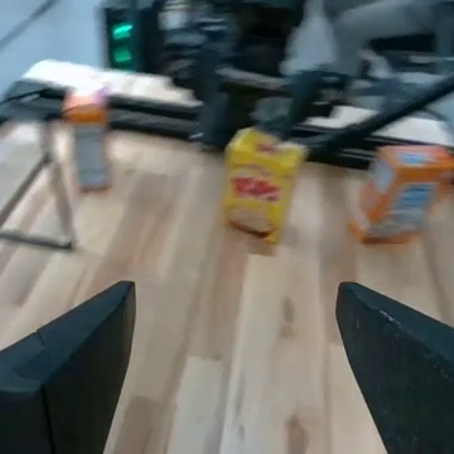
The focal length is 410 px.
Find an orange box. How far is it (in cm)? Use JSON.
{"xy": [413, 172], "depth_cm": 43.8}
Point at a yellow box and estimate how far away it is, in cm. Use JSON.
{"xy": [265, 162], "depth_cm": 43.4}
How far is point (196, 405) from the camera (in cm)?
37.1
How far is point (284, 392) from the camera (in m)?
0.385
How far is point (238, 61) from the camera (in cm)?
41.1
